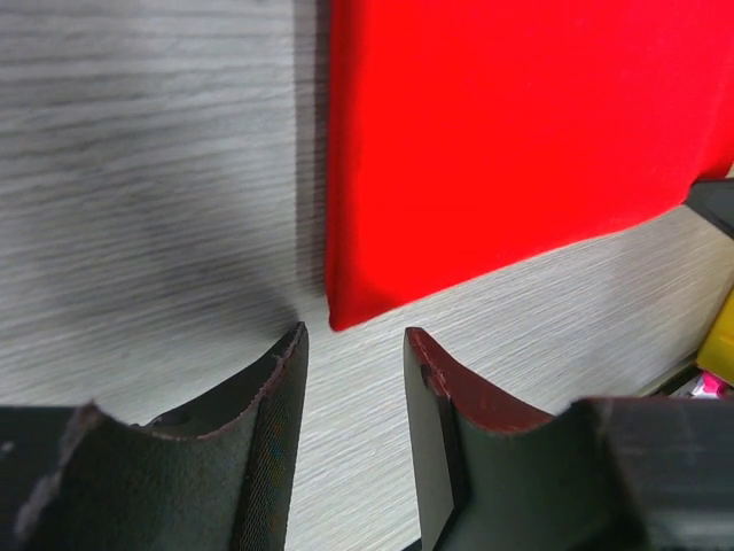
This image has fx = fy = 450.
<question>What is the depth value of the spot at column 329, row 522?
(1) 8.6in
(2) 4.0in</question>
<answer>1</answer>
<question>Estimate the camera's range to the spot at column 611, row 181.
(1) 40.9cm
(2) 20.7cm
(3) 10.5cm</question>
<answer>2</answer>
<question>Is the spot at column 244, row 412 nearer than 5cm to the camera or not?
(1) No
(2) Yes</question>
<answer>1</answer>
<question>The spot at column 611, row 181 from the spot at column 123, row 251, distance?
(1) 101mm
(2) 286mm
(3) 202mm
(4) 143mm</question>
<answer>3</answer>
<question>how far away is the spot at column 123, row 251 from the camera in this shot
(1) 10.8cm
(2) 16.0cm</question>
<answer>1</answer>
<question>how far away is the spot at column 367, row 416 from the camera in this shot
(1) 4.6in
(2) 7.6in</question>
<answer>2</answer>
